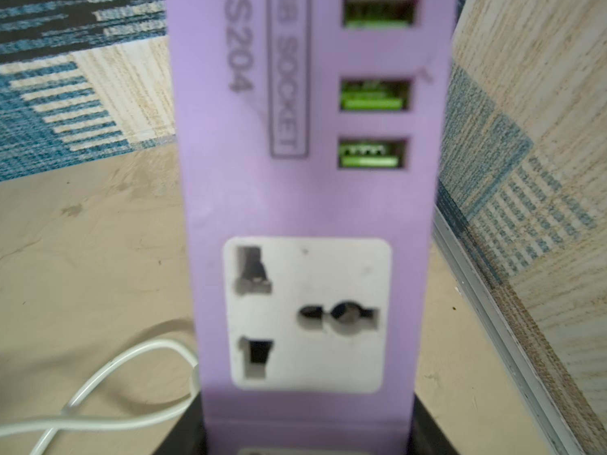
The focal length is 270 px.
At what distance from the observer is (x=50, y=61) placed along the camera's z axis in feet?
0.90

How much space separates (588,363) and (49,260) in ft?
1.63

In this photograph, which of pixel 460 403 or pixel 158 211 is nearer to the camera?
pixel 460 403

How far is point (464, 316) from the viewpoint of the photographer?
0.25 m

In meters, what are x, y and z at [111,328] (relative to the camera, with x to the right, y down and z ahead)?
(-0.174, 0.085, 0.249)

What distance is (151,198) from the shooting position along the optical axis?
0.32 m

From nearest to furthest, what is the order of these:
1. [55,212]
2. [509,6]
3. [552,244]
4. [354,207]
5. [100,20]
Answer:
[354,207] → [509,6] → [552,244] → [100,20] → [55,212]

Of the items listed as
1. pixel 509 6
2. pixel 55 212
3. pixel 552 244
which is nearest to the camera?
pixel 509 6

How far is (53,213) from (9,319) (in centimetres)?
11.2

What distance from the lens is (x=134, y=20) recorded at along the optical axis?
26.6cm

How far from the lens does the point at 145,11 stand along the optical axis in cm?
26.3

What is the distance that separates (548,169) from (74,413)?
1.342 ft

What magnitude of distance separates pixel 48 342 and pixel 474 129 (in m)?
0.43

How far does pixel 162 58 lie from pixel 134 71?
3.4 centimetres

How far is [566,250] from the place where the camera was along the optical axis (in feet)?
0.68

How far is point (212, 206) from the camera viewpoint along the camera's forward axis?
5.6 cm

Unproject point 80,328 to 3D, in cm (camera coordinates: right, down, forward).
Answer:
(-20.3, 8.6, 25.0)

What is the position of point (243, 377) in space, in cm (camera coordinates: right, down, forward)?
(-1.4, 3.3, 6.4)

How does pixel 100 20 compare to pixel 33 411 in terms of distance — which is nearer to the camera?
pixel 33 411

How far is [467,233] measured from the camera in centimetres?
30.6

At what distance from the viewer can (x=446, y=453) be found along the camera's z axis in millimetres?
61

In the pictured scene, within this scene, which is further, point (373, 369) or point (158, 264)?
point (158, 264)

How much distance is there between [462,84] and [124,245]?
1.215 feet
